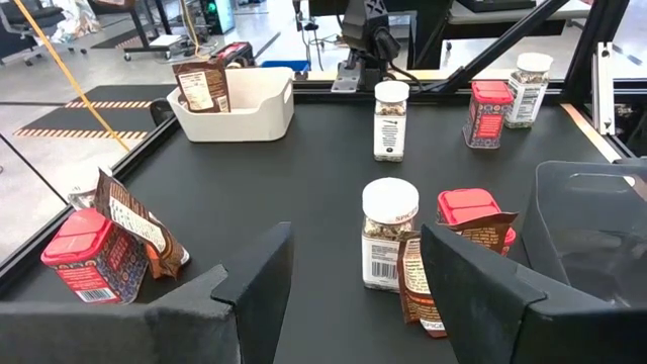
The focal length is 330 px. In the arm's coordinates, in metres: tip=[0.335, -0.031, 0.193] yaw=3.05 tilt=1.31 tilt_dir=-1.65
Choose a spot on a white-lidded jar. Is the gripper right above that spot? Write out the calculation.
White-lidded jar: pixel (389, 195)
Going straight down, the gripper lands: below the picture
Error right in the picture: about 0.037 m
Error up in the picture: about 0.136 m
Picture right, in the arm's axes = (cos(yaw), sin(yaw)) = (cos(3.05), sin(3.05)) = (-0.996, 0.091)
Picture up, in the arm's axes = (-sin(yaw), cos(yaw)) = (-0.091, -0.996)
Move = error right * picture right + error up * picture up = 0.037 * (-0.996, 0.091) + 0.136 * (-0.091, -0.996) = (-0.049, -0.132) m
New position = tip + move = (0.335, -0.031) + (-0.049, -0.132) = (0.286, -0.163) m
Distance to move = sqrt((-0.049)^2 + (-0.132)^2) = 0.141 m
Lined up (within 0.02 m)? 0.141 >= 0.02, so no
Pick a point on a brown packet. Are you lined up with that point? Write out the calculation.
Brown packet: pixel (117, 205)
Going straight down, the gripper lands: below the picture
Error right in the picture: about -0.208 m
Error up in the picture: about 0.157 m
Picture right, in the arm's axes = (cos(yaw), sin(yaw)) = (cos(3.05), sin(3.05)) = (-0.996, 0.091)
Picture up, in the arm's axes = (-sin(yaw), cos(yaw)) = (-0.091, -0.996)
Move = error right * picture right + error up * picture up = -0.208 * (-0.996, 0.091) + 0.157 * (-0.091, -0.996) = (0.193, -0.175) m
New position = tip + move = (0.335, -0.031) + (0.193, -0.175) = (0.528, -0.206) m
Distance to move = sqrt(0.193^2 + (-0.175)^2) = 0.261 m
Lined up (within 0.02 m)? 0.261 >= 0.02, so no
